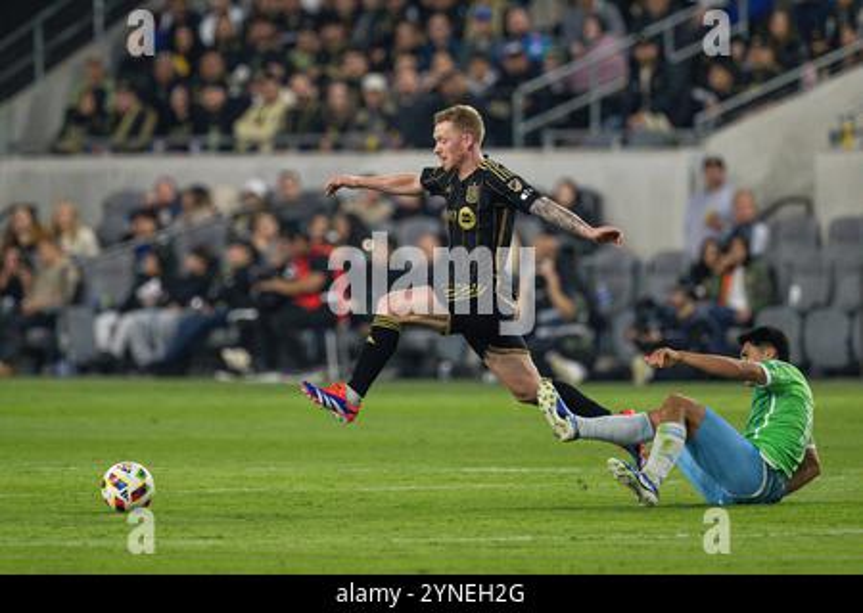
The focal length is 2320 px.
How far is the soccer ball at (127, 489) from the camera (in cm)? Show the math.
Endpoints: (100, 486), (155, 486)
True size: about 31.7 cm
Size in pixels = 155 - 100 = 55 px
Depth = focal length * true size / size in pixels = 2320 * 31.7 / 55 = 1337.2 cm
